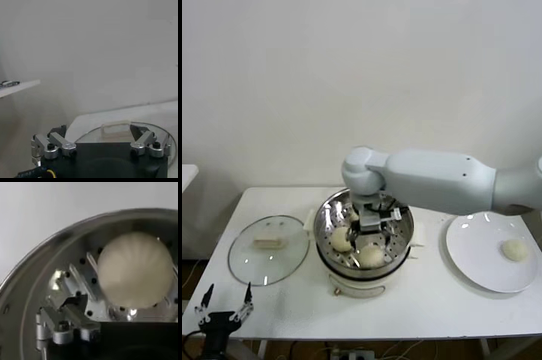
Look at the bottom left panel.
[request] Quick check: width of the baozi seen at (133,267)? Roughly is fine.
[reply] Roughly 74 millimeters
[request] In this picture, how far from the camera is the baozi seen at (133,267)? Roughly is fine.
[reply] Roughly 215 millimeters
